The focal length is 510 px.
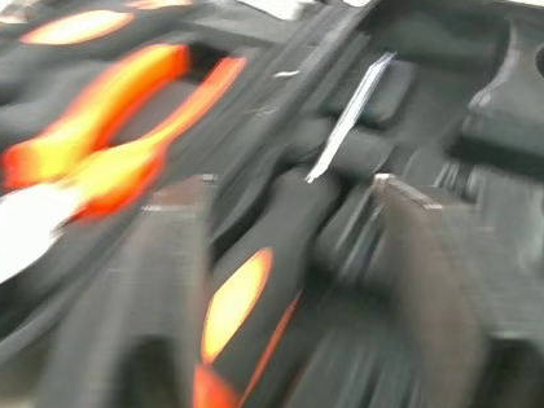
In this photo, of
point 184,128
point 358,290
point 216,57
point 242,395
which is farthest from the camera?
point 216,57

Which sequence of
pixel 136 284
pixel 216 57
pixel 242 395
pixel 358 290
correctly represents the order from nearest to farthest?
1. pixel 136 284
2. pixel 242 395
3. pixel 358 290
4. pixel 216 57

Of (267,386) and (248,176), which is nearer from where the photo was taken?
(267,386)

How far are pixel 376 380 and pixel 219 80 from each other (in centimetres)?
12.2

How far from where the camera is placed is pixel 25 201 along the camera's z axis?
0.492ft

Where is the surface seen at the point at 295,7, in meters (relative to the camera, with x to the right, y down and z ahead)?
(0.012, -0.096, 0.244)

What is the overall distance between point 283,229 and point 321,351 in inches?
1.35

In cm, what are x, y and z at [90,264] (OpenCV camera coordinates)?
(-4.6, 1.5, 13.0)

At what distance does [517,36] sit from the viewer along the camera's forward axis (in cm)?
21.5

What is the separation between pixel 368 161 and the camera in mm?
162

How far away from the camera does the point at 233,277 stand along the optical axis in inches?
5.09

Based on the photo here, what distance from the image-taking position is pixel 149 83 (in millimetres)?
204

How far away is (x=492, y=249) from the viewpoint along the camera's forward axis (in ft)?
0.243

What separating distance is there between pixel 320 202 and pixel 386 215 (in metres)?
0.033

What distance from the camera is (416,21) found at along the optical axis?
0.240m

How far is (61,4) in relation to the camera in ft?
0.817

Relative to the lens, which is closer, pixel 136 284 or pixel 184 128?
pixel 136 284

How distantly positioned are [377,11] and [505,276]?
193mm

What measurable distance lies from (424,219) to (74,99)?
0.151m

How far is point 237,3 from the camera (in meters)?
0.250

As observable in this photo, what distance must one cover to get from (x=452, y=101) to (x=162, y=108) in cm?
11.2

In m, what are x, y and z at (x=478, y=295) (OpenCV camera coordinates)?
(0.027, 0.012, 0.068)
